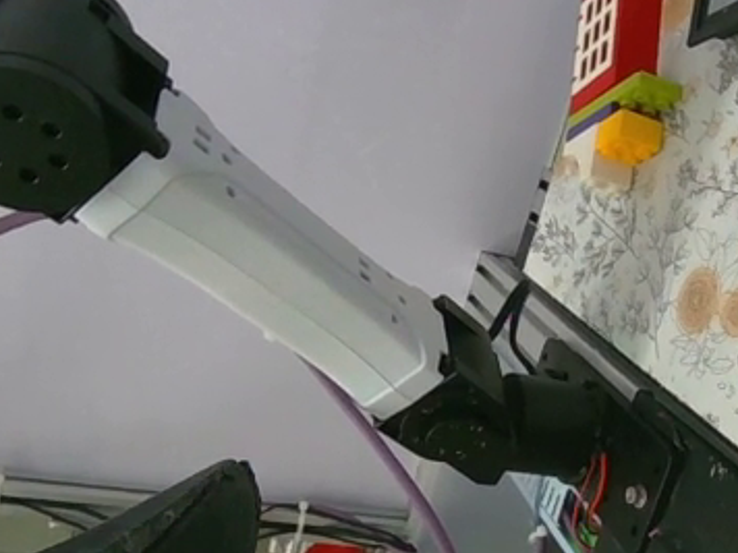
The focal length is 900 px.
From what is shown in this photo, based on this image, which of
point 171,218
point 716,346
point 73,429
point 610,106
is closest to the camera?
point 171,218

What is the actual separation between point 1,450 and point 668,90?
0.636 meters

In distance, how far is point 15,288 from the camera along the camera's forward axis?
2.601 feet

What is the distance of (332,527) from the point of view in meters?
0.882

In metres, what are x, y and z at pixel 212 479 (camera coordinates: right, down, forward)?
(-0.023, 0.030, 0.135)

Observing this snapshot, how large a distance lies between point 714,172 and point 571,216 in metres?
0.179

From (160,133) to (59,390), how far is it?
497 mm

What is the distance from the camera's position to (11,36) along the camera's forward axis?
0.353 m

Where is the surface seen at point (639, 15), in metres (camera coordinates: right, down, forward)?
(0.182, -0.176, 0.601)

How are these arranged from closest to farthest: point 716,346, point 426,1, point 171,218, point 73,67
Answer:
point 73,67
point 171,218
point 716,346
point 426,1

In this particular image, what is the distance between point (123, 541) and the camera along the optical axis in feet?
0.354

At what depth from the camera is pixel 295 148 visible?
2.616 feet

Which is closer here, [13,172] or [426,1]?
[13,172]

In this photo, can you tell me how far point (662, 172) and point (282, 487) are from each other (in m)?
0.504

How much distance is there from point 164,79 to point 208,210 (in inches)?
2.43

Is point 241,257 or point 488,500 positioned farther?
point 488,500

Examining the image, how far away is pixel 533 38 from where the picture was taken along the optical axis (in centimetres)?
80.3

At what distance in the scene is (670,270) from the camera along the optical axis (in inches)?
20.68

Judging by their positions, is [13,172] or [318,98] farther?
[318,98]

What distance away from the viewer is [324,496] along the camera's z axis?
2.942 ft

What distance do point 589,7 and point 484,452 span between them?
33.7 centimetres

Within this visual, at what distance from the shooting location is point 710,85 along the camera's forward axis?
0.528 m

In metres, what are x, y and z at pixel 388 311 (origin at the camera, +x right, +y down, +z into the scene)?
(0.011, 0.019, 0.469)
